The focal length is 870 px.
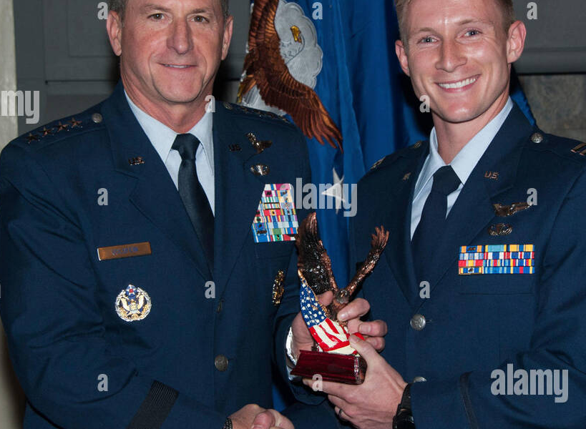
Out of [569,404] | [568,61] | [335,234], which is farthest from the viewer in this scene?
[568,61]

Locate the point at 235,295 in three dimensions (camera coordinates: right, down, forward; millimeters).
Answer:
(-127, 179, 1909)

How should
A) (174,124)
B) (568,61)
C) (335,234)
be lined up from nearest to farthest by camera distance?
(174,124)
(335,234)
(568,61)

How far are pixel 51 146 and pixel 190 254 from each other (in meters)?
0.38

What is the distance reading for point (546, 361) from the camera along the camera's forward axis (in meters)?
1.64

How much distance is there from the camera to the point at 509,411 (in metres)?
1.64

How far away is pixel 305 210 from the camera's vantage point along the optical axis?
2.19 m

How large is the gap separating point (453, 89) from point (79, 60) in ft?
6.92

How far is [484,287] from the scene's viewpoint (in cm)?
173

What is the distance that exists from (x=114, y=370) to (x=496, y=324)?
77 centimetres

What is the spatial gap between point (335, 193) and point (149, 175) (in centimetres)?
95

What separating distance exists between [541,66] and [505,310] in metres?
1.99

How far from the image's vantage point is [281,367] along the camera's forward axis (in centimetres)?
205

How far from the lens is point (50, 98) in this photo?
3.55 meters

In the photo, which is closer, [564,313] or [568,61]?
[564,313]

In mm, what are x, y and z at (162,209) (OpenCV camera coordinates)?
(-279, -10, 1873)

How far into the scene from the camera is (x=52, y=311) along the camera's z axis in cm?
177

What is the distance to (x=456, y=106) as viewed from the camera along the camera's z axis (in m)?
1.82

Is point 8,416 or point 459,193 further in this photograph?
point 8,416

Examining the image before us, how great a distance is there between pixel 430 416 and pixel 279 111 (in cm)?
131

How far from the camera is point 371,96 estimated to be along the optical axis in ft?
9.21

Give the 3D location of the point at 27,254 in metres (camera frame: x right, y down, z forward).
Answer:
(-0.54, 0.08, 1.78)

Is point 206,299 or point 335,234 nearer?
point 206,299
